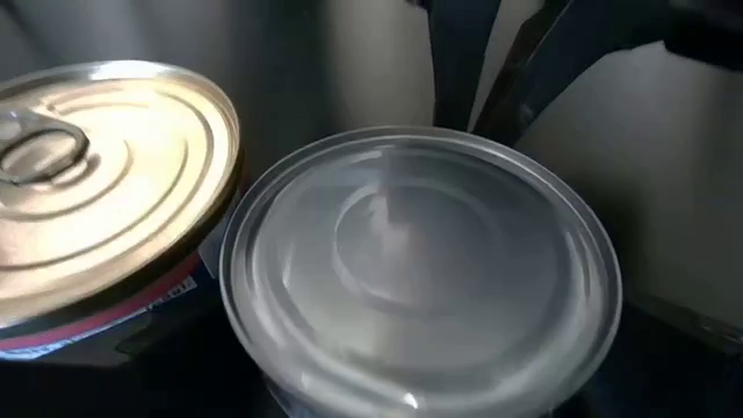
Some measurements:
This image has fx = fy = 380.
Robot, is the silver lid at x=422, y=290 under 1cm from your finger tips? True or false?
False
